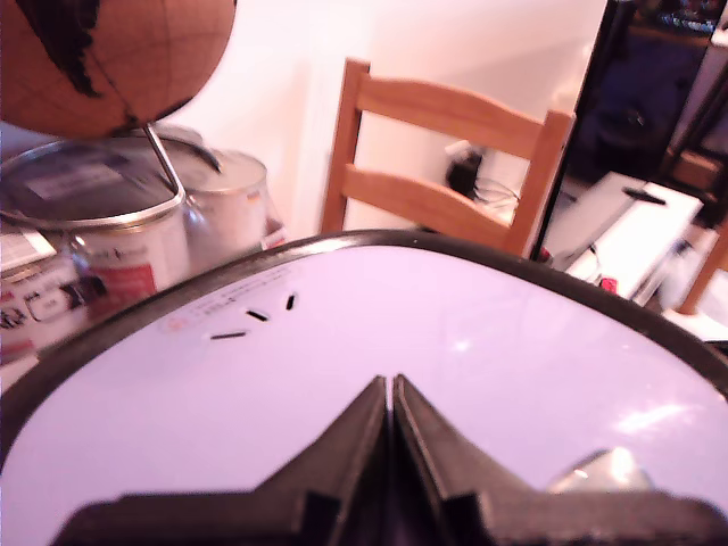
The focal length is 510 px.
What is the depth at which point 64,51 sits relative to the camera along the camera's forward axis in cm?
31.8

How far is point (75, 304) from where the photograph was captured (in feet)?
1.322

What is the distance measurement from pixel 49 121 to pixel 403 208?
1.641ft

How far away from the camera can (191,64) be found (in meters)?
0.375

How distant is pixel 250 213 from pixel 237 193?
0.089 ft

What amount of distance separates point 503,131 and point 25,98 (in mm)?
501

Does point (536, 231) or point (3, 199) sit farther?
point (536, 231)

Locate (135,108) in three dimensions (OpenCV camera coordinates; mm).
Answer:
(-167, -117, 373)

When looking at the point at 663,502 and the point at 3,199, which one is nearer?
the point at 663,502

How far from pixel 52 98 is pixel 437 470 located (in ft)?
1.188

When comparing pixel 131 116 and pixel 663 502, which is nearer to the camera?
pixel 663 502

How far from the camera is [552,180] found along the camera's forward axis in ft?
2.024

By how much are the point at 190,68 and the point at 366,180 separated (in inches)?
17.23

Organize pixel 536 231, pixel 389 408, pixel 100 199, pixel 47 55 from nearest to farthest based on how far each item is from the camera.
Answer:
pixel 389 408, pixel 47 55, pixel 100 199, pixel 536 231

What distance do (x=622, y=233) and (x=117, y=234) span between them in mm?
1496

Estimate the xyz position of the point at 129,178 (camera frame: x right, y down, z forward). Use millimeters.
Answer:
(-220, -85, 476)

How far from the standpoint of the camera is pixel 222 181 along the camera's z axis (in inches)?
19.47

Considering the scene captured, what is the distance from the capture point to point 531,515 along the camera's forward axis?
5.4cm

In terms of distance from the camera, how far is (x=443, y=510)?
0.239 feet

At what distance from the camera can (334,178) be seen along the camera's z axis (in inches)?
32.21

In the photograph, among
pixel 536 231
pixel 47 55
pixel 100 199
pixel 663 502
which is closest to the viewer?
pixel 663 502

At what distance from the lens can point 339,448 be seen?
0.304 ft

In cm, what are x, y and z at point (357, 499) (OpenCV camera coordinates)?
(-0.2, 3.8, 8.6)
